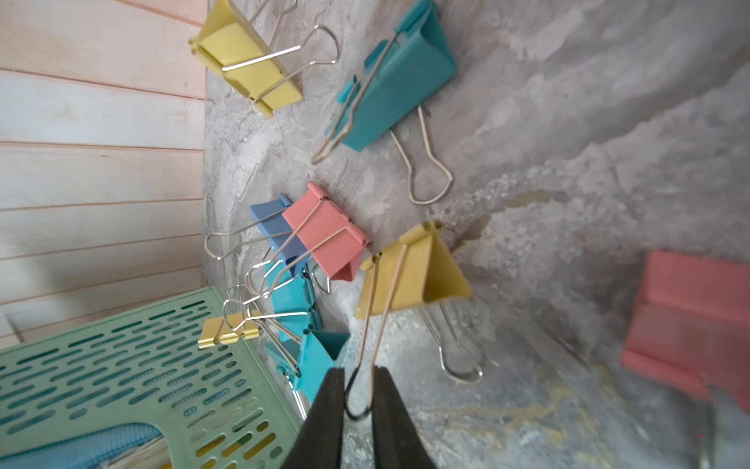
> Is the pink clip at 337,255 more than 1.4 cm in width? (Y/N)
Y
> With the pink clip at 337,255 as the reference, is the yellow clip at 227,43 down or up on screen?
up
> Give the horizontal direction the yellow clip at 227,43 has to move in to be centred in the image.
right
